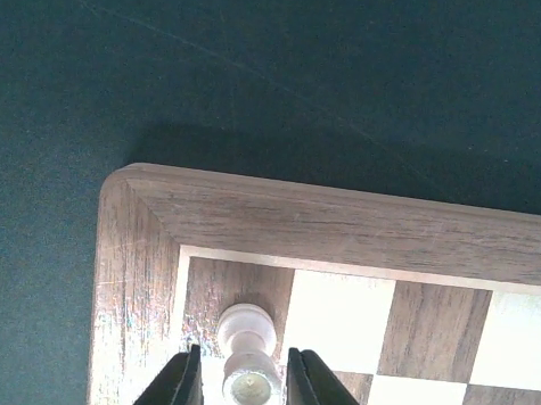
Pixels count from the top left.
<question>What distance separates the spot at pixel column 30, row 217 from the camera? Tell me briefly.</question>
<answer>Measured from the camera, the spot at pixel column 30, row 217 is 14.1cm away.</answer>
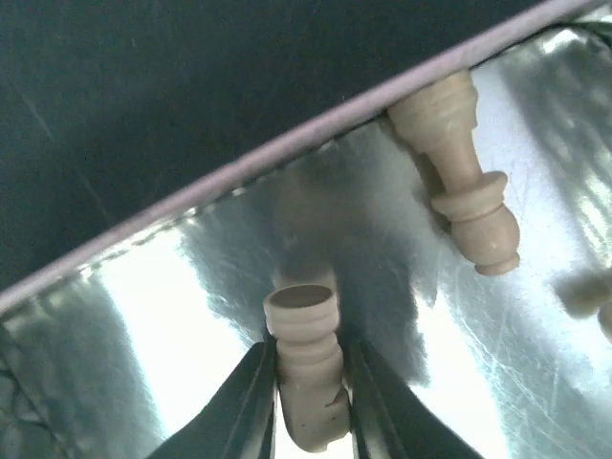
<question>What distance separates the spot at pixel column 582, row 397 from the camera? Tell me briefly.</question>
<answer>Measured from the camera, the spot at pixel column 582, row 397 is 9.6cm away.</answer>
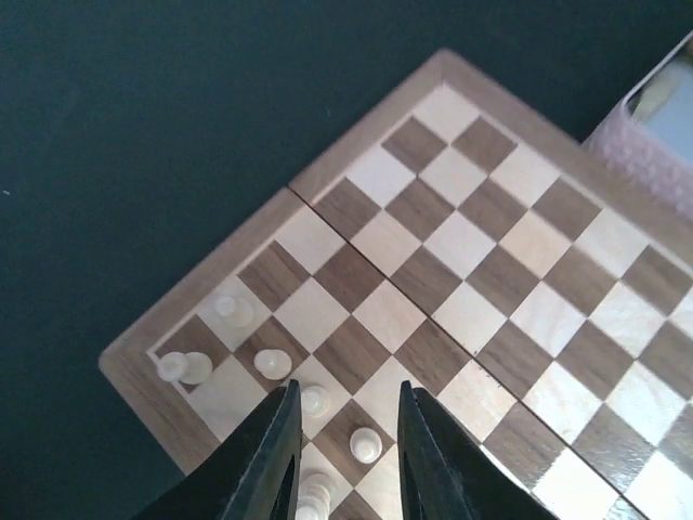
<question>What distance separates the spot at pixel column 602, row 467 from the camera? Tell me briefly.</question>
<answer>Measured from the camera, the spot at pixel column 602, row 467 is 20.3cm away.</answer>
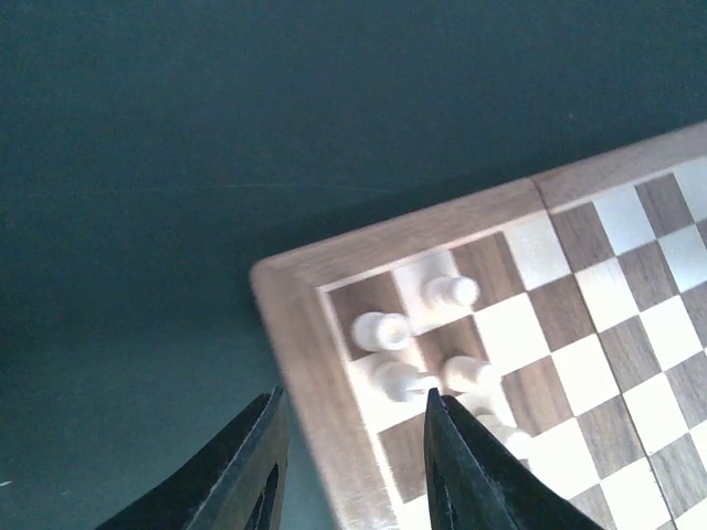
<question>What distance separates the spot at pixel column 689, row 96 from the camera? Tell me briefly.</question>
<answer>Measured from the camera, the spot at pixel column 689, row 96 is 28.5cm away.</answer>
